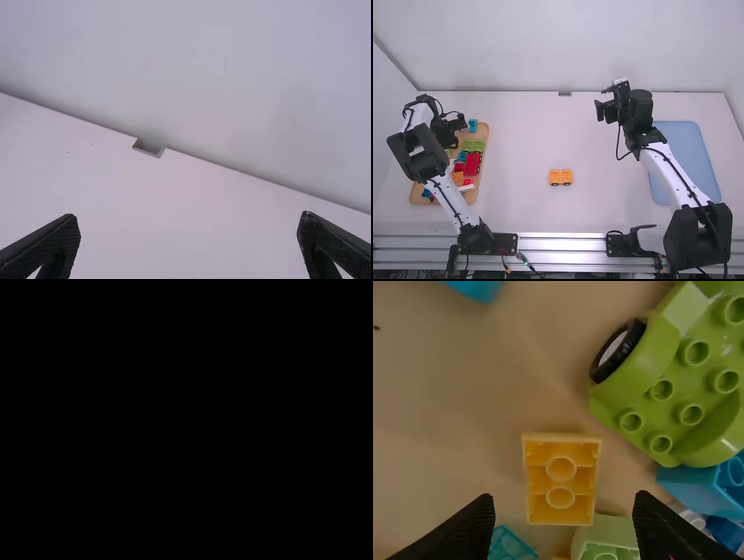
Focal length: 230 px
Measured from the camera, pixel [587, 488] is ten centimetres away.
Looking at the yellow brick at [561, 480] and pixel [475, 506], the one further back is the yellow brick at [561, 480].
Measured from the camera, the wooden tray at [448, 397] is eleven centimetres away.
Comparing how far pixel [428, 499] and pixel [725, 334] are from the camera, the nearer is pixel [725, 334].
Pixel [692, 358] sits eight centimetres from the camera.
